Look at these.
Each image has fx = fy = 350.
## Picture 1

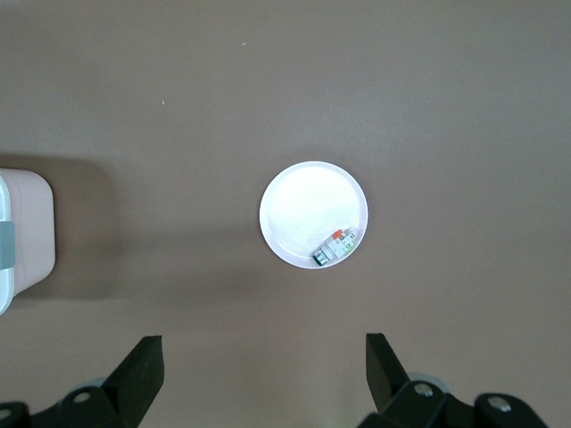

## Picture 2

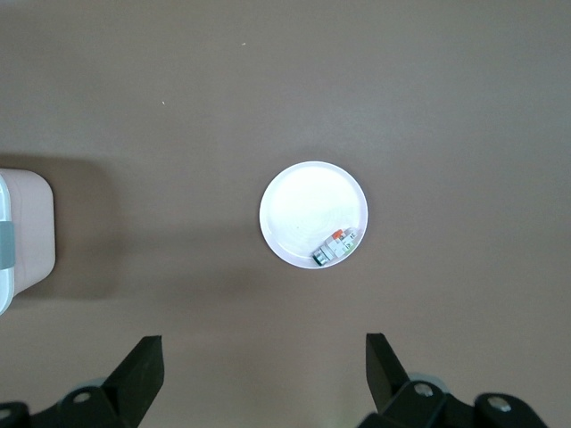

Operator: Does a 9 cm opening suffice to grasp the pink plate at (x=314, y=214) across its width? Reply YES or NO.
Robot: NO
